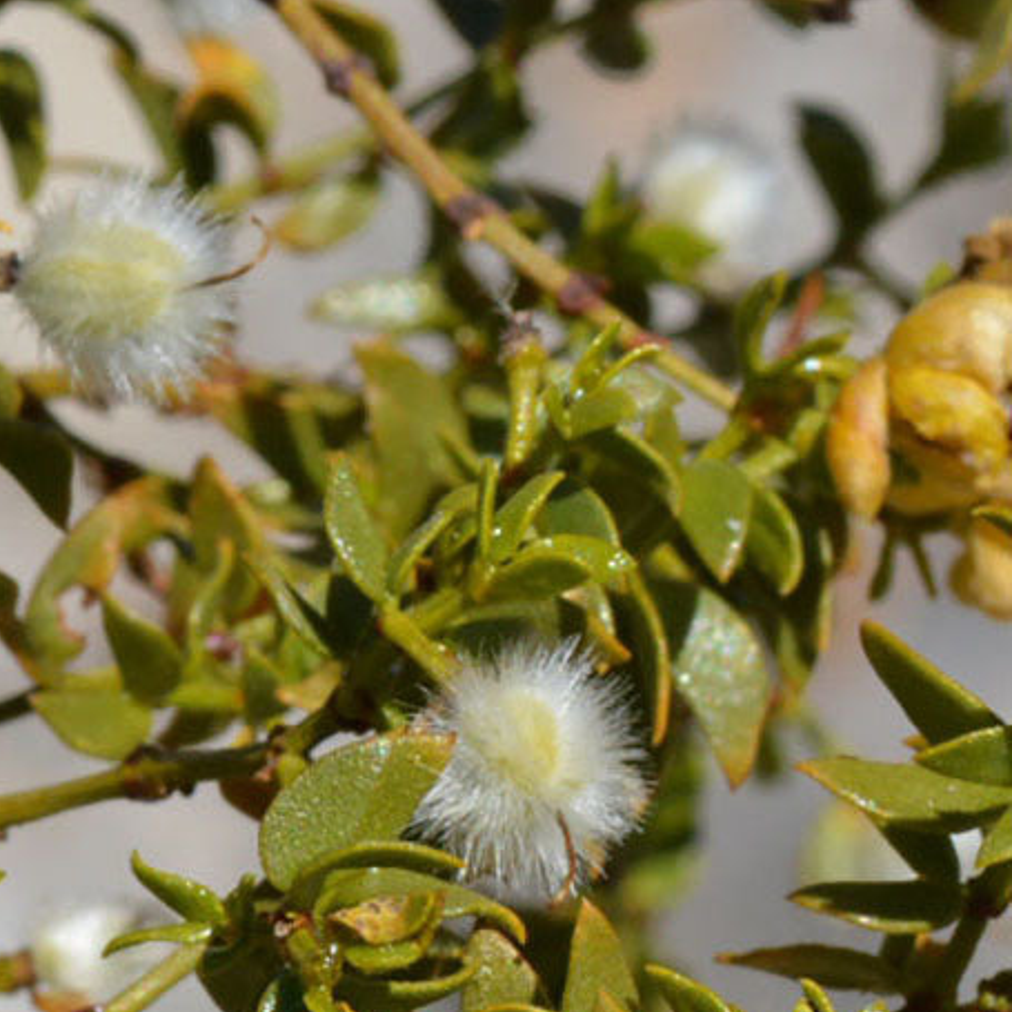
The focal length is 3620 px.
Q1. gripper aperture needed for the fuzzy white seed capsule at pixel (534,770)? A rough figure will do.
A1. 10 mm

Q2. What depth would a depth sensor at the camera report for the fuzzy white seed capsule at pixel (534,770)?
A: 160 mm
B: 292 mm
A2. A

